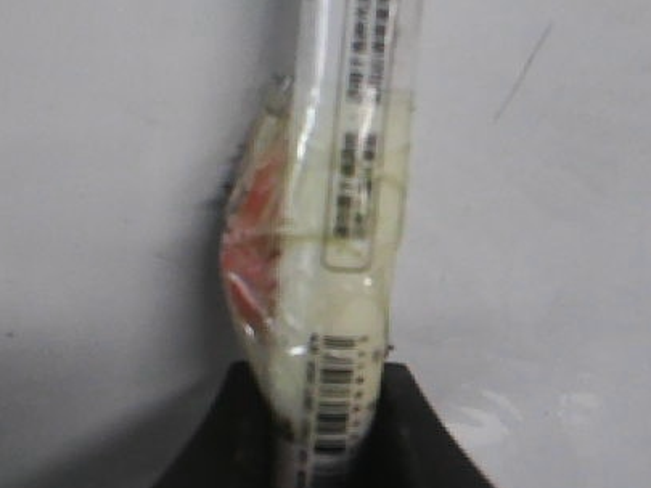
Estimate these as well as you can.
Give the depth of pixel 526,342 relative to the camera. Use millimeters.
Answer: Somewhere near 143 millimeters.
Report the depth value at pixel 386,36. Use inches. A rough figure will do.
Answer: It's roughly 4 inches from the lens.
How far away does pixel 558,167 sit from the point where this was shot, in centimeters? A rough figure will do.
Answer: I'd say 13 centimeters.
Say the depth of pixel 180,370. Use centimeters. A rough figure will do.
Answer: Pixel 180,370 sits about 13 centimeters away.
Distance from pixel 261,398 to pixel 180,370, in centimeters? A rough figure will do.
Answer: It comes to 3 centimeters.
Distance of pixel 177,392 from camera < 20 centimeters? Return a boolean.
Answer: true
